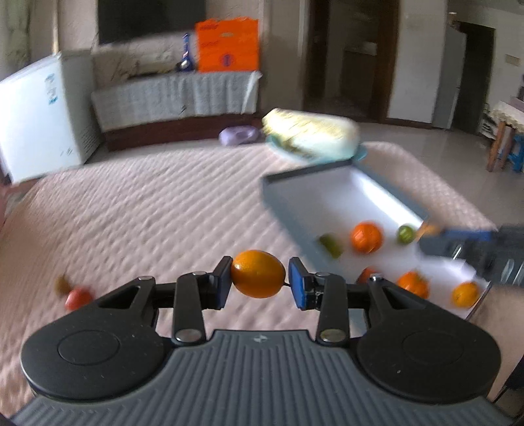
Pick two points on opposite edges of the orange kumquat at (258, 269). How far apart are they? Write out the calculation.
Physical span ≈ 2.8 cm
Edges: (254, 298), (261, 251)
Apparent span = sqrt((261 - 254)^2 + (298 - 251)^2) = 48 px
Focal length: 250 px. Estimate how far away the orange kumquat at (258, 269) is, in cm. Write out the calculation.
Distance = focal length * physical span / apparent span = 250 * 2.8 / 48 = 14.6 cm
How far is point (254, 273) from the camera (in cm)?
13.4
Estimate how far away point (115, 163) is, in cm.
46.0
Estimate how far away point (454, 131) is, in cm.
265.7
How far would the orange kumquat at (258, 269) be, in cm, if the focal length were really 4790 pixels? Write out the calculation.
Distance = focal length * physical span / apparent span = 4790 * 2.8 / 48 = 279.4 cm
